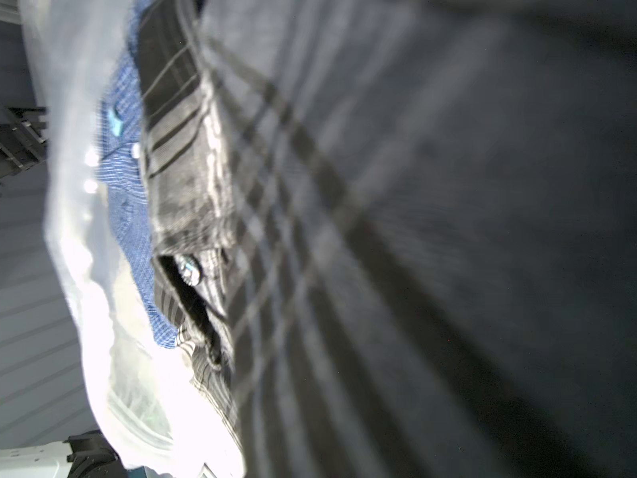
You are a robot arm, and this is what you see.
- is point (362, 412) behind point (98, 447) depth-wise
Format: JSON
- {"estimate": false}
